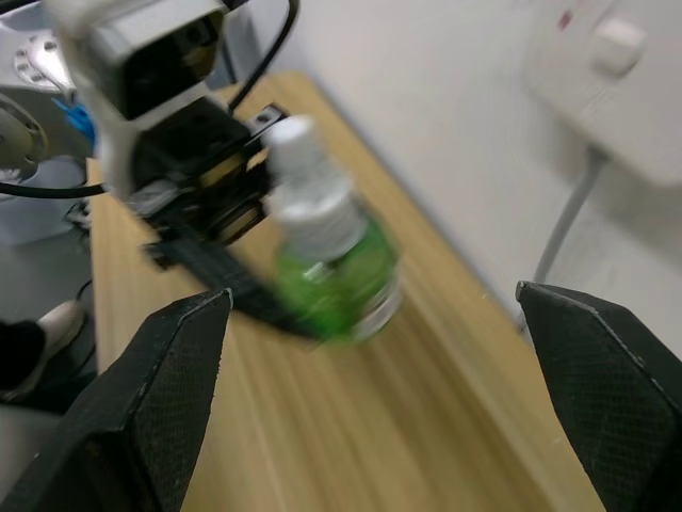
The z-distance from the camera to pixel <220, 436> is 11.2 in.
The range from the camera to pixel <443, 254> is 14.3 in.
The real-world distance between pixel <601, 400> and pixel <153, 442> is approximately 2.9 in.
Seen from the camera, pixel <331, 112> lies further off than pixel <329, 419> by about 9.5 in.
